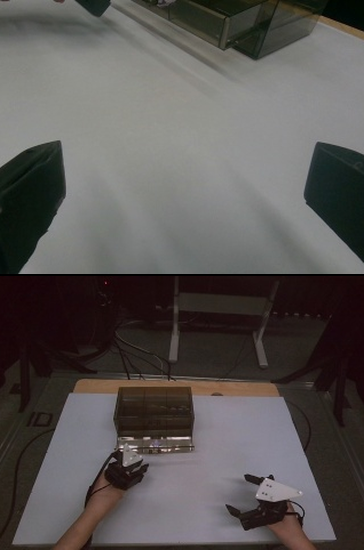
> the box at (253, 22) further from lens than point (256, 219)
Yes
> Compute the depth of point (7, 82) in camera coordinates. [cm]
The camera is 21.6 cm from point (7, 82).
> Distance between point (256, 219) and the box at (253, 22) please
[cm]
approx 19.3 cm
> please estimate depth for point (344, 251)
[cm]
Estimated at 15.2 cm.
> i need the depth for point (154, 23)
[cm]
Around 33.3 cm.
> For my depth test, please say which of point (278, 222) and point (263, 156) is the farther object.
Point (263, 156), it's more distant.
